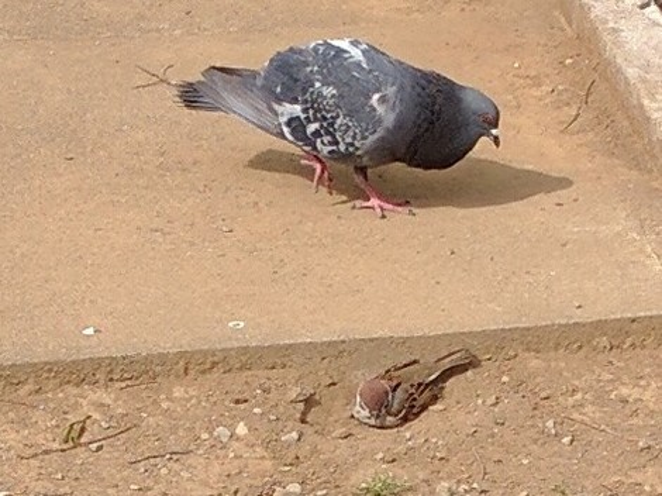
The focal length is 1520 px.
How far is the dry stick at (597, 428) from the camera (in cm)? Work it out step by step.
Edge pixels: (564, 414), (637, 441)
Actual span ≈ 22.6 cm
Apparent span = √((637 - 564)² + (441 - 414)²) = 78 px
Distance = focal length × actual span / apparent span = 1520 × 22.6 / 78 = 440.4 cm
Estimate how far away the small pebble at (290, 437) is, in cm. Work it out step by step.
Edge pixels: (281, 441), (301, 434)
Actual span ≈ 6.0 cm
Apparent span = √((301 - 281)² + (441 - 434)²) = 21 px
Distance = focal length × actual span / apparent span = 1520 × 6.0 / 21 = 434.3 cm
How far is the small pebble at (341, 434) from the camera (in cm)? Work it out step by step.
Edge pixels: (332, 438), (351, 430)
Actual span ≈ 5.8 cm
Apparent span = √((351 - 332)² + (438 - 430)²) = 21 px
Distance = focal length × actual span / apparent span = 1520 × 5.8 / 21 = 419.8 cm
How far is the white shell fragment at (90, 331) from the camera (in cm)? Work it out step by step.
Edge pixels: (81, 332), (100, 330)
Actual span ≈ 6.0 cm
Apparent span = √((100 - 81)² + (332 - 330)²) = 19 px
Distance = focal length × actual span / apparent span = 1520 × 6.0 / 19 = 480.0 cm
